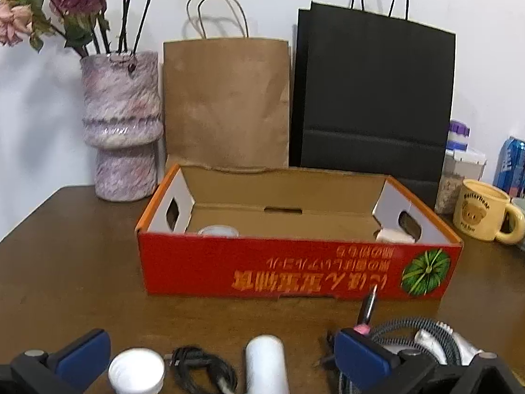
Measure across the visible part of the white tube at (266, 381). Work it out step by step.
Physical size ~ 2.9 cm
Edges: (245, 381), (288, 381)
Size in the image = 288 - 245 = 43 px
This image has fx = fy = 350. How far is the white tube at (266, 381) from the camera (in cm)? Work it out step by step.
Depth = focal length * physical size / size in the image = 350 * 2.9 / 43 = 23.6 cm
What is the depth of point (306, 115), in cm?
49.2
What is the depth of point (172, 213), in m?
0.433
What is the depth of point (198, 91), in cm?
53.6
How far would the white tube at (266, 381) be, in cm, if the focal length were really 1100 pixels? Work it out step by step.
Depth = focal length * physical size / size in the image = 1100 * 2.9 / 43 = 74.2 cm
